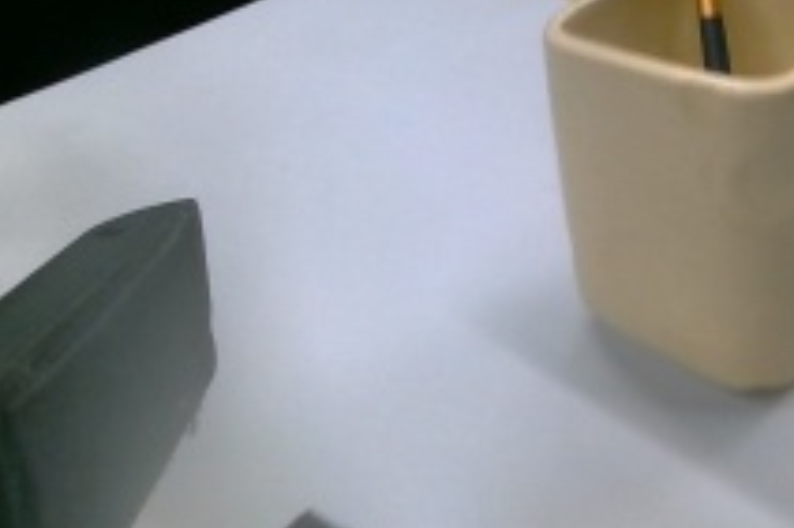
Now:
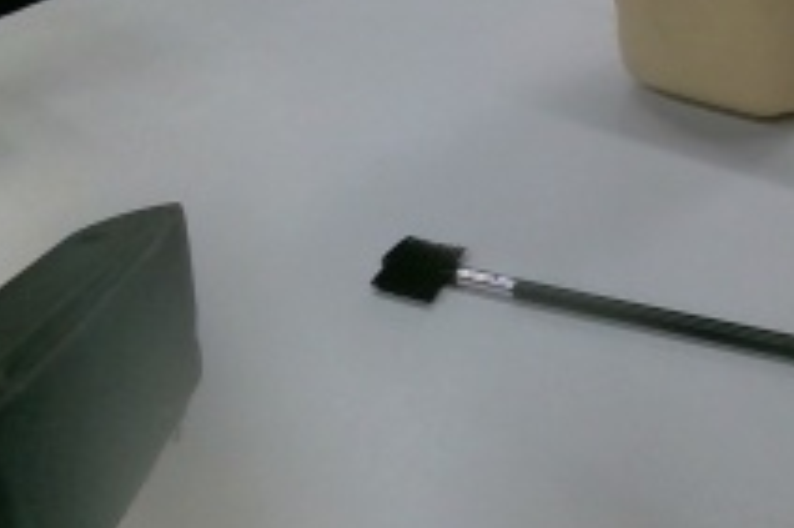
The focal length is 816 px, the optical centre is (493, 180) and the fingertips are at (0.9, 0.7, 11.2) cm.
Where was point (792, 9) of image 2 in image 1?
[763, 293]
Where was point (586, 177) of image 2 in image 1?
[521, 447]
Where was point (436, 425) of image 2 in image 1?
out of view
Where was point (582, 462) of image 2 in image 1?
out of view
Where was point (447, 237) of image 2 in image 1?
[352, 518]
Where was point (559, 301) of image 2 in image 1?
out of view
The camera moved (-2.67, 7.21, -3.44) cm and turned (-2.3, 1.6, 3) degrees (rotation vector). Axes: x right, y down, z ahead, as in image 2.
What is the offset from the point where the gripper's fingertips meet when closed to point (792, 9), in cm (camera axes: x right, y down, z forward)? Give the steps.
Match in image 1: (763, 293)
Lens distortion: small
Corrected for the turn = (763, 293) rotated by (2.3, -1.6, -3) degrees = (741, 245)
Parallax in y = 245 - 9 = 236 px
Pixels from centre = 245 - 180 = 65 px
Depth = (focal length × move down - pixels from centre × move ahead) / parallax = (816 × 7.21 - 65 × (-3.44)) / 236 = (5883.36 - (-223.6)) / 236 = 6106.96 / 236 = 25.9 cm
Right of the camera = (x - centre x) × depth / focal length = (792 - 493) × 25.9 / 816 = 9.5 cm
Down from the camera = (y - centre y) × depth / focal length = (9 - 180) × 25.9 / 816 = -5.4 cm
Offset = (right, down, depth) - fingertips = (9.5, -5.4, 25.9) - (0.9, 0.7, 11.2) = (8.6, -6.1, 14.7) cm
Is that point where the fingertips would close? no
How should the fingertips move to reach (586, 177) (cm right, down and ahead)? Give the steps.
Match in image 1: (521, 447)
Lens distortion: small
Corrected for the turn = (521, 447) rotated by (2.3, -1.6, -3) degrees = (511, 410)
Parallax in y = 410 - 177 = 233 px
Pixels from centre = 410 - 180 = 230 px
Depth = (focal length × move down - pixels from centre × move ahead) / parallax = (816 × 7.21 - 230 × (-3.44)) / 233 = (5883.36 - (-791.2)) / 233 = 6674.56 / 233 = 28.6 cm
Right of the camera = (x - centre x) × depth / focal length = (586 - 493) × 28.6 / 816 = 3.3 cm
Down from the camera = (y - centre y) × depth / focal length = (177 - 180) × 28.6 / 816 = -0.1 cm
Offset = (right, down, depth) - fingertips = (3.3, -0.1, 28.6) - (0.9, 0.7, 11.2) = (2.4, -0.8, 17.4) cm
Is that point where the fingertips would close? no
